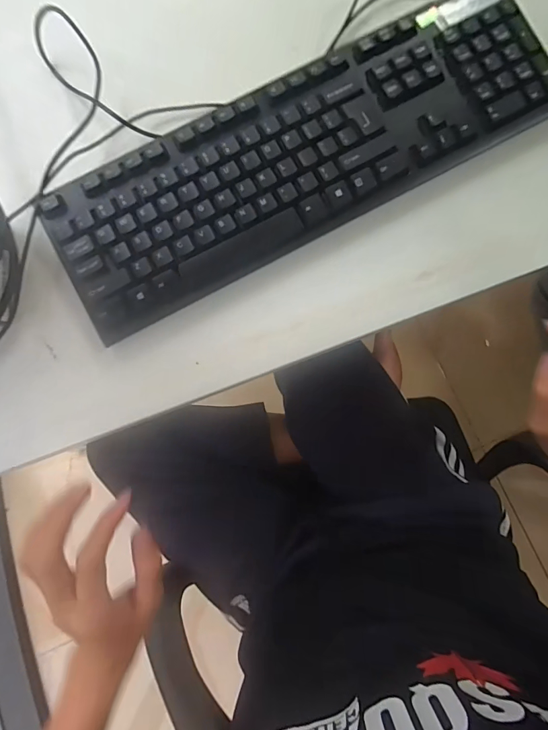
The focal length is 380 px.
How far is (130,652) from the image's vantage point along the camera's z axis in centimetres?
31.4

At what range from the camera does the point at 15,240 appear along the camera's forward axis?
0.312 m

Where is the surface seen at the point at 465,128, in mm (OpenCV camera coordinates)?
(159, -196, 315)

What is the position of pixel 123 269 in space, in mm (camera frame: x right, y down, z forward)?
(-123, -78, 308)

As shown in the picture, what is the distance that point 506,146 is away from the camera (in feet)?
1.097

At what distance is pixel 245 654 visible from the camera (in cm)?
49.3

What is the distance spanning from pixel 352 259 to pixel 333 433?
1.040ft

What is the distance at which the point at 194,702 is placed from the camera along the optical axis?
0.446m

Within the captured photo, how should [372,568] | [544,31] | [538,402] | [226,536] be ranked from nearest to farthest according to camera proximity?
[538,402], [544,31], [372,568], [226,536]

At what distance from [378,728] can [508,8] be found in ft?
1.826

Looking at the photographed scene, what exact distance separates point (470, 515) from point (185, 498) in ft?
1.329

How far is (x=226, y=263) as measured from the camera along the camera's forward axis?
312 millimetres

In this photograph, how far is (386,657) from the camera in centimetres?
35.7

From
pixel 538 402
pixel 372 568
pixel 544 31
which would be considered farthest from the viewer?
pixel 372 568

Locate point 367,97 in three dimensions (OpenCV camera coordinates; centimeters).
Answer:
(7.9, -22.4, 31.9)

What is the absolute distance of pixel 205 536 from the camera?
1.897 feet

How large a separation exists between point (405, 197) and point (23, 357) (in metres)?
0.357

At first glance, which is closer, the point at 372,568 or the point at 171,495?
the point at 372,568

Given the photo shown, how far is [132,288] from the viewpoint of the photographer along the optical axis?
305mm

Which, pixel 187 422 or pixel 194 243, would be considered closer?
pixel 194 243

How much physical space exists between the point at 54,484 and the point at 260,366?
0.403 meters

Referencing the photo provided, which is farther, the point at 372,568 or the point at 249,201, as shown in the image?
the point at 372,568

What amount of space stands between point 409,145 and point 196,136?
0.178 m
